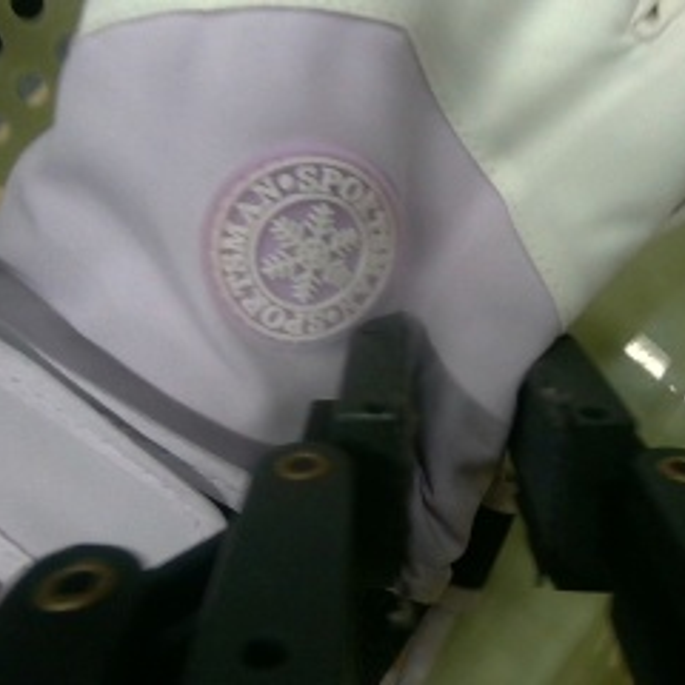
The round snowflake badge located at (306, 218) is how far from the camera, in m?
0.09 m

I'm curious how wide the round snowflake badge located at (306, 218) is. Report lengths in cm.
3 cm

